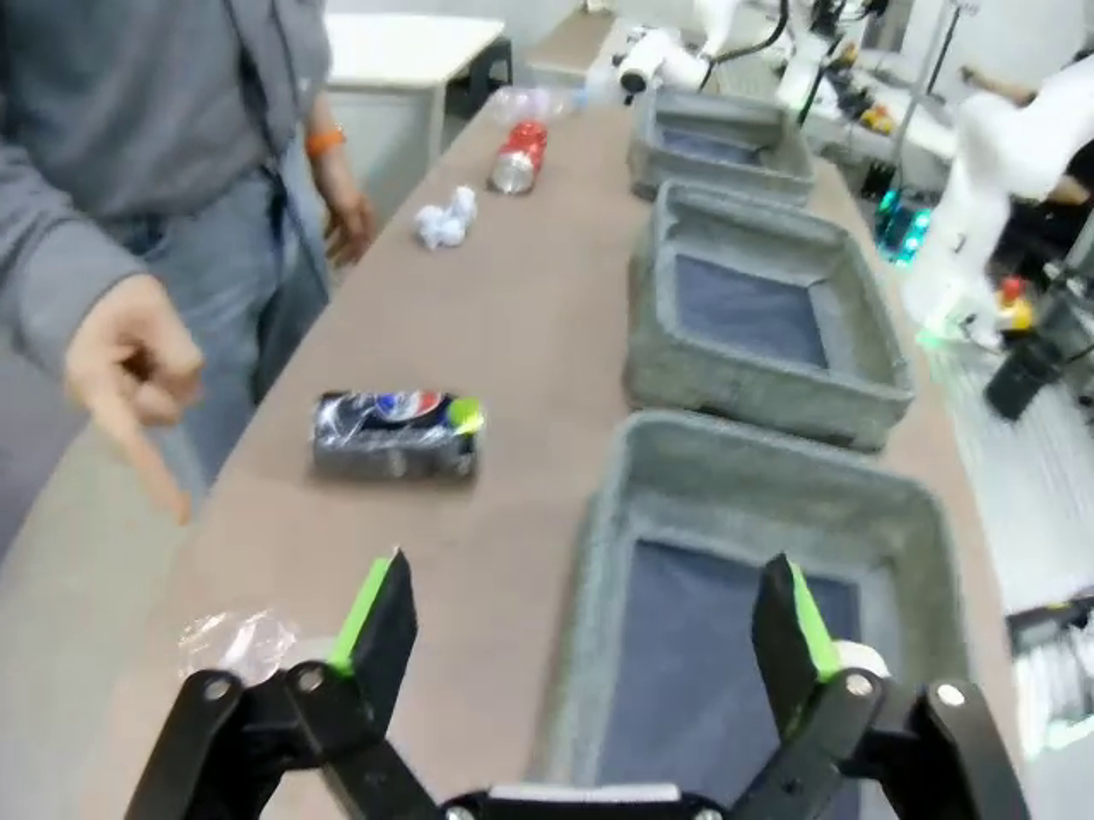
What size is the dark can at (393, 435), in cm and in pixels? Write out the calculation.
Actual span ≈ 10.7 cm
Edges: (313, 435), (481, 435)
Span in pixels = 481 − 313 = 168 px
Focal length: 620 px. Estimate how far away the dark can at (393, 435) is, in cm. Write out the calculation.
Distance = focal length × actual span / span in pixels = 620 × 10.7 / 168 = 39.5 cm
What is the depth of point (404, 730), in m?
0.29
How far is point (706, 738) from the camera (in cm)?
30.4
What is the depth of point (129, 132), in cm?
34.2
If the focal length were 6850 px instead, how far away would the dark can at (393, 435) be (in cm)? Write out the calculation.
Distance = focal length × actual span / span in pixels = 6850 × 10.7 / 168 = 436.3 cm
